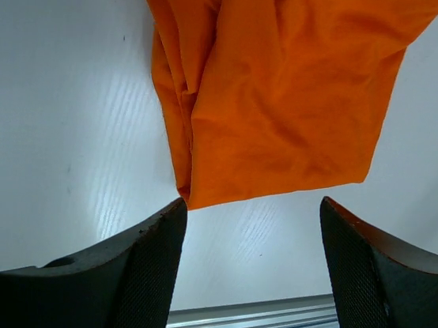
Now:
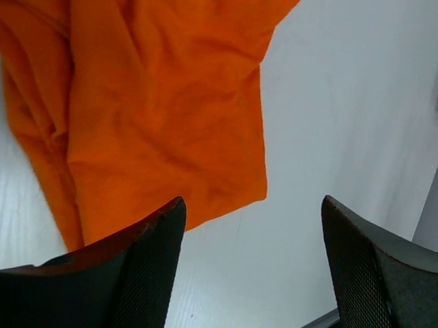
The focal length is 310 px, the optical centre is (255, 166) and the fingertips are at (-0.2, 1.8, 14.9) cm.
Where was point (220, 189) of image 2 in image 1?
[321, 166]
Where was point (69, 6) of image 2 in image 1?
out of view
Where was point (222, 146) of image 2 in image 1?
[335, 127]
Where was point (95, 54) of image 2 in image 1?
[237, 31]
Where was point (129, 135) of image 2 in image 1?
[249, 104]
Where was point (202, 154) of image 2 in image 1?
[312, 131]
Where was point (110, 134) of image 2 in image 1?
[232, 101]
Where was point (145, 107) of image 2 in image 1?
[270, 80]
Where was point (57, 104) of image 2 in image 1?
[193, 68]
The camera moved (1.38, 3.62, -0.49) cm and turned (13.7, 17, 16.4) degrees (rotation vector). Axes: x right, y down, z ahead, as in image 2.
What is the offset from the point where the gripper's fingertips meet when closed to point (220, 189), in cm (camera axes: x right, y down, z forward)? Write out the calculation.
Same point in image 1: (321, 166)
Lens distortion: small
Without the rotation = (321, 166) rotated by (-13.7, -17, -16.4) degrees = (237, 235)
Disparity in y = 235 − 189 = 46 px
Pixels from centre = 235 − 166 = 69 px
Depth = (focal length × move down − pixels from centre × move ahead) ÷ disparity = (310 × 3.62 − 69 × (-0.49)) ÷ 46 = (1122.2 − (-33.81)) ÷ 46 = 1156.01 ÷ 46 = 25.1 cm
Right of the camera = (x − centre x) × depth ÷ focal length = (220 − 255) × 25.1 ÷ 310 = -2.8 cm
Down from the camera = (y − centre y) × depth ÷ focal length = (189 − 166) × 25.1 ÷ 310 = 1.9 cm
Offset = (right, down, depth) − fingertips = (-2.8, 1.9, 25.1) − (-0.2, 1.8, 14.9) = (-2.6, 0.1, 10.2) cm
Is that point where the fingertips would close? no
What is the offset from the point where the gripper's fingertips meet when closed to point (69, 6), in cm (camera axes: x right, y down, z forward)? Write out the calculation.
Same point in image 1: out of view, so can't triangulate
Depth by eye ≈ 13.6 cm
Right of the camera ≈ -8.3 cm
Down from the camera ≈ -7.1 cm
Offset = (right, down, depth) − fingertips = (-8.3, -7.1, 13.6) − (-0.2, 1.8, 14.9) = (-8.1, -8.9, -1.3) cm
Is that point where the fingertips would close? no
